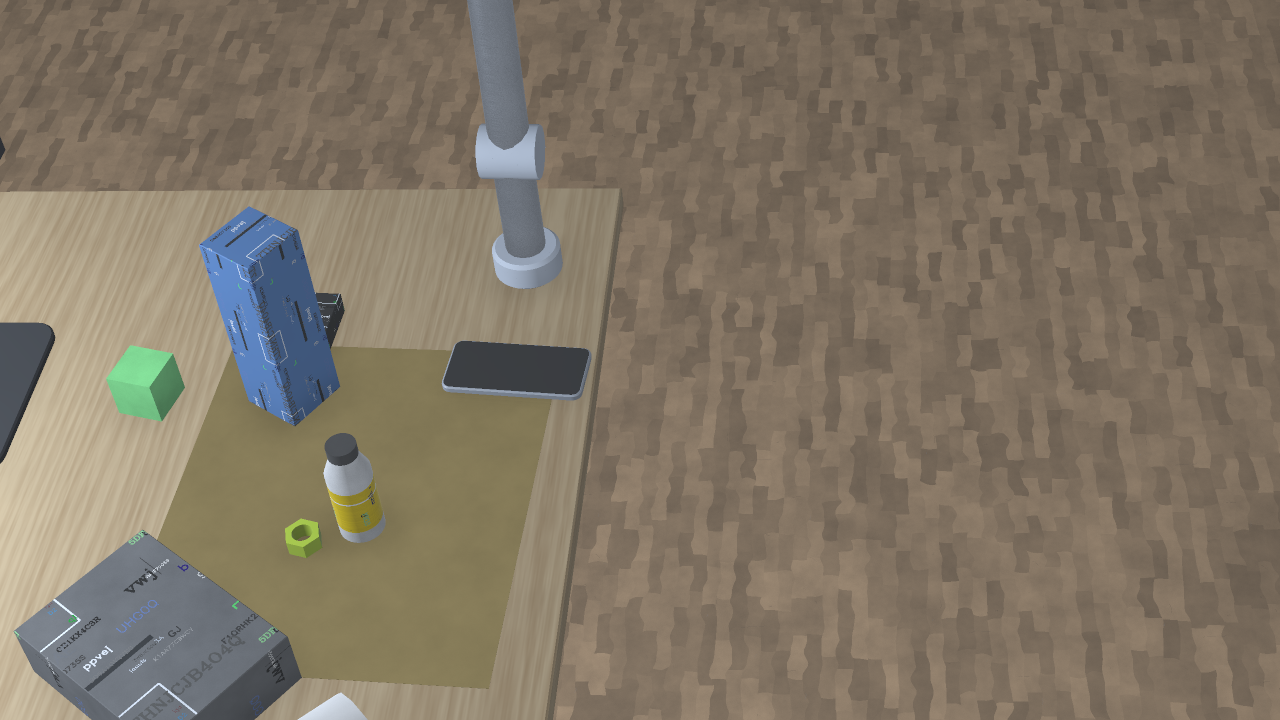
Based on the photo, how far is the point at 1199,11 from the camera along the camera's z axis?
3730 mm

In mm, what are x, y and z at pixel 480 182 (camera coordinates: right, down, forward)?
(-301, -335, 3518)

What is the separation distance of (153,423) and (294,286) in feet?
0.80

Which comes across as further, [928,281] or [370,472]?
[928,281]

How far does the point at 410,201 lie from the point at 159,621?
673mm

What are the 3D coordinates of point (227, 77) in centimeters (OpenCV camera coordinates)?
(-84.6, -57.9, 382.4)

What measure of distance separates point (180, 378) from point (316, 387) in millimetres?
156

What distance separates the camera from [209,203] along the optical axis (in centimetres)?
220.7

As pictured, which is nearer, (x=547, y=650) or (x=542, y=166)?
(x=547, y=650)

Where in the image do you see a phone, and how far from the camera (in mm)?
[517,370], 1955 mm

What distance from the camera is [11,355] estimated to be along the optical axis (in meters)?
2.03

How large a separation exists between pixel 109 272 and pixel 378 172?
145.9cm

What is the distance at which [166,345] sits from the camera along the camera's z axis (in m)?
2.04

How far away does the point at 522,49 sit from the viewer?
3815 millimetres

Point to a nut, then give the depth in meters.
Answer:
(306, 544), 1.795 meters

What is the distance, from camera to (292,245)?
1818mm

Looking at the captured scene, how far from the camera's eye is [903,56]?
3699mm

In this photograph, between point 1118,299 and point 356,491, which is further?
point 1118,299

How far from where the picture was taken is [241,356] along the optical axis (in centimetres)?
190.7
